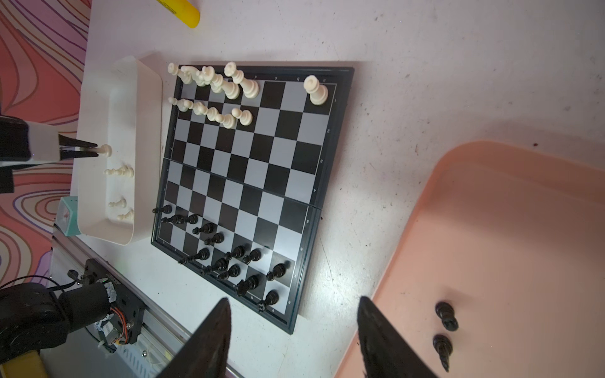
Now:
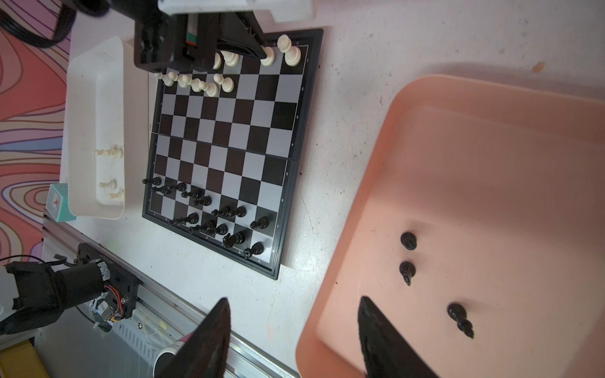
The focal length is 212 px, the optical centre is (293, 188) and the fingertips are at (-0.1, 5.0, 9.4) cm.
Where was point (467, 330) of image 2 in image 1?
out of view
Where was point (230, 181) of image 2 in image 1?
[244, 220]
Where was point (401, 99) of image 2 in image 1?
[450, 158]
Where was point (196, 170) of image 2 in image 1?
[208, 203]
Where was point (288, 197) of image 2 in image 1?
[308, 245]
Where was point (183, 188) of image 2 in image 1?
[194, 221]
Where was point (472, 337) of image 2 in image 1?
out of view
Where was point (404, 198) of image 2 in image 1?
[441, 262]
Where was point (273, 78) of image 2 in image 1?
[296, 116]
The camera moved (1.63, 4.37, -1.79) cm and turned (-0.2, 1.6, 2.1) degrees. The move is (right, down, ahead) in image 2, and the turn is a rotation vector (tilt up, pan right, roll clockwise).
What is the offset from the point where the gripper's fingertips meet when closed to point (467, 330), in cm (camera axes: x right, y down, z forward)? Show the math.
Same point in image 1: out of view, so can't triangulate
Depth by eye ~ 15.6 cm
Right of the camera ~ 12.9 cm
Down from the camera ~ 9.8 cm
Offset = (right, down, depth) - fingertips = (12.9, 9.8, 15.6) - (-0.1, 5.0, 9.4) = (13.0, 4.8, 6.2) cm
Between the fingers? no
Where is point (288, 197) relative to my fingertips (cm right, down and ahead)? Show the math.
Same point in image 1: (308, 245)
Lens distortion: small
Without the rotation = (308, 245) rotated by (0.2, -1.6, -2.1) degrees = (304, 244)
Shift in y = 244 - 197 = 47 px
Pixels from centre = 244 - 188 = 56 px
Depth = (focal length * move down - pixels from centre * move ahead) / shift = (212 * 4.37 - 56 * (-1.79)) / 47 = (926.44 - (-100.24)) / 47 = 1026.68 / 47 = 21.8 cm
Right of the camera = (x - centre x) * depth / focal length = (288 - 293) * 21.8 / 212 = -0.5 cm
Down from the camera = (y - centre y) * depth / focal length = (197 - 188) * 21.8 / 212 = 0.9 cm
Offset = (right, down, depth) - fingertips = (-0.5, 0.9, 21.8) - (-0.1, 5.0, 9.4) = (-0.4, -4.1, 12.4) cm
Between the fingers? no
